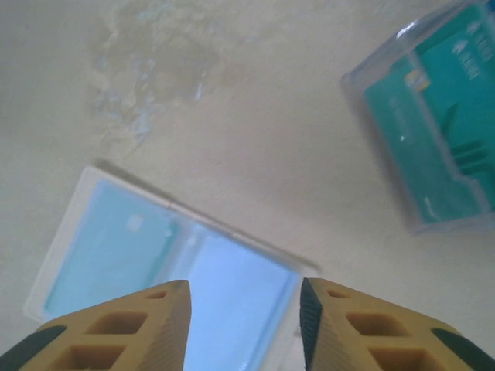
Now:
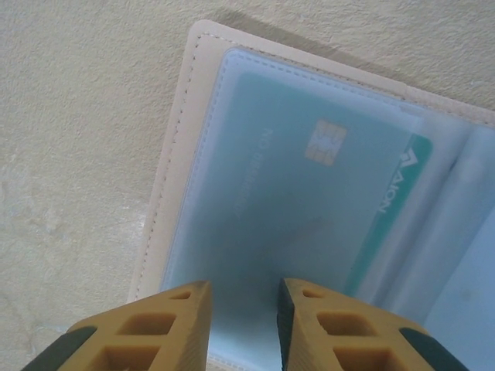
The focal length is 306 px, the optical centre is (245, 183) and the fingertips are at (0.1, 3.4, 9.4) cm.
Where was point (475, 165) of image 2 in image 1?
[193, 237]
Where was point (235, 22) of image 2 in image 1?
[105, 166]
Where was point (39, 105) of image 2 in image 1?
out of view
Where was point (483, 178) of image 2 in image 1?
[196, 244]
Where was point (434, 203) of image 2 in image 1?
[178, 254]
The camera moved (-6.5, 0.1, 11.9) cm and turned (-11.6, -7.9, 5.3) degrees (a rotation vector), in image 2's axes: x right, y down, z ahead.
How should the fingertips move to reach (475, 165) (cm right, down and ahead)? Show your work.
Same point in image 1: (193, 237)
Lens distortion: small
Without the rotation = (193, 237) rotated by (11.6, 7.9, -5.3) degrees = (238, 177)
Shift in x = 238 - 475 = -237 px
Pixels from centre = 238 - 245 = -7 px
Depth = (focal length × move right - pixels from centre × move ahead) / shift = (306 × (-6.5) - (-7) × 11.9) / (-237) = (-1989 - (-83.3)) / (-237) = -1905.7 / (-237) = 8.0 cm
Right of the camera = (x - centre x) × depth / focal length = (475 - 245) × 8.0 / 306 = 6.0 cm
Down from the camera = (y - centre y) × depth / focal length = (165 - 183) × 8.0 / 306 = -0.5 cm
From the fingertips = (right, down, depth) - fingertips = (6.0, -0.5, 8.0) - (0.1, 3.4, 9.4) = (5.9, -3.9, -1.4) cm
Between the fingers? no
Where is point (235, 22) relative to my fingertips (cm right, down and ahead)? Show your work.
Same point in image 1: (105, 166)
Lens distortion: small
Without the rotation = (105, 166) rotated by (11.6, 7.9, -5.3) degrees = (147, 116)
Shift in y = 116 - 22 = 94 px
Pixels from centre = 116 - 183 = -67 px
Depth = (focal length × move down - pixels from centre × move ahead) / shift = (306 × 0.1 - (-67) × 11.9) / 94 = (30.6 - (-797.3)) / 94 = 827.9 / 94 = 8.8 cm
Right of the camera = (x - centre x) × depth / focal length = (235 - 245) × 8.8 / 306 = -0.3 cm
Down from the camera = (y - centre y) × depth / focal length = (22 - 183) × 8.8 / 306 = -4.6 cm
From the fingertips = (right, down, depth) - fingertips = (-0.3, -4.6, 8.8) - (0.1, 3.4, 9.4) = (-0.4, -8.0, -0.6) cm
Between the fingers? no
